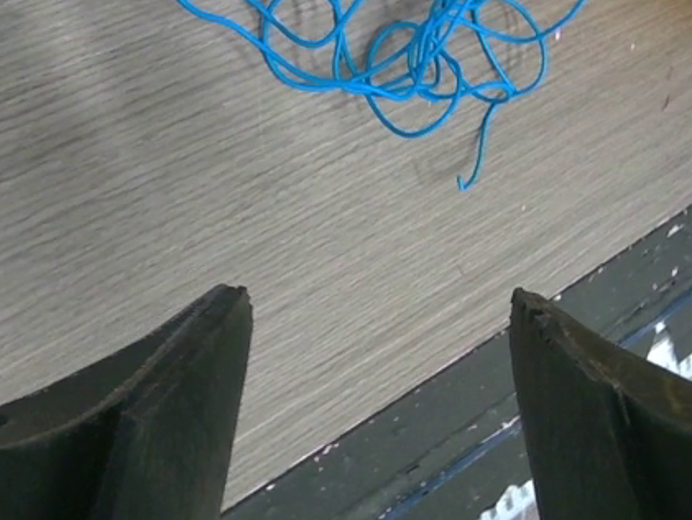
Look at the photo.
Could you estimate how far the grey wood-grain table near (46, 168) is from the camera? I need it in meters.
about 0.198 m
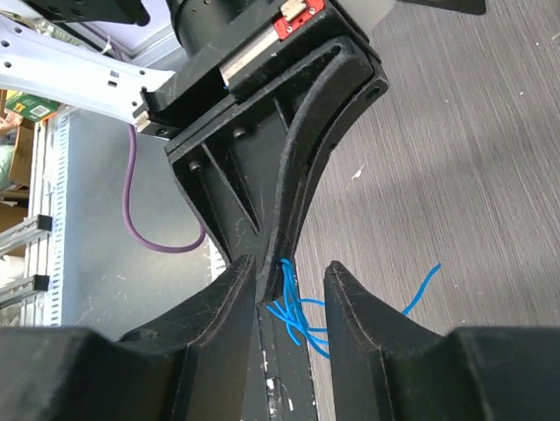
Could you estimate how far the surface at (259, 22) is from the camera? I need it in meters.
about 0.143 m
